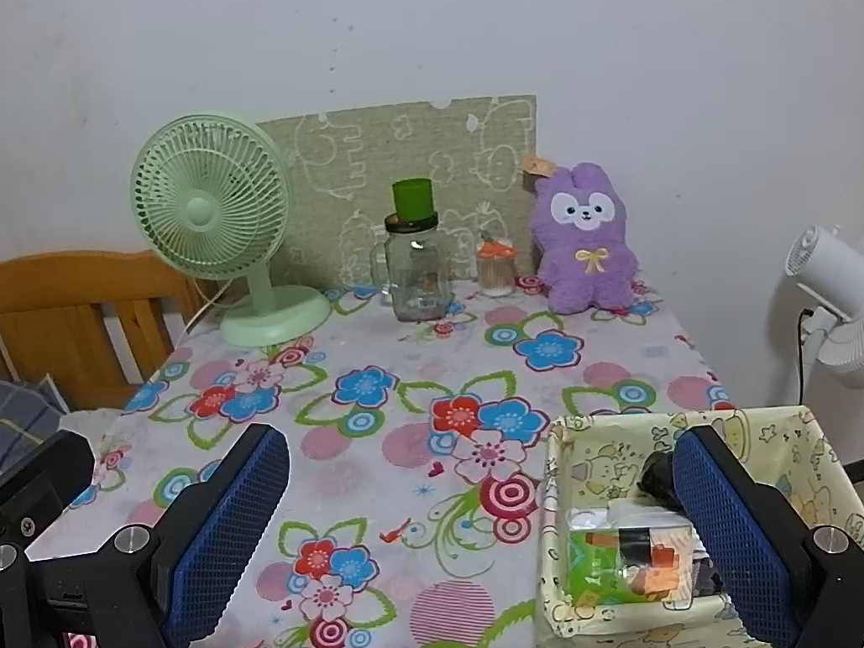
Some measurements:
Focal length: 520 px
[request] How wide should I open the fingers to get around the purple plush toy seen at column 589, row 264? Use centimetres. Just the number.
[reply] 12.0
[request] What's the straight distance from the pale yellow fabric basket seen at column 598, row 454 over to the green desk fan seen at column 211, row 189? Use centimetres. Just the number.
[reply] 50.0
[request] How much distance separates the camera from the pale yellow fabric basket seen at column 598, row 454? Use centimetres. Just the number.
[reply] 34.7
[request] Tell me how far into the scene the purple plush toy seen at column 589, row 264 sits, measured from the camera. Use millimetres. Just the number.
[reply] 683
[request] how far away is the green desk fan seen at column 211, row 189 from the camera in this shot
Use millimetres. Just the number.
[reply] 540
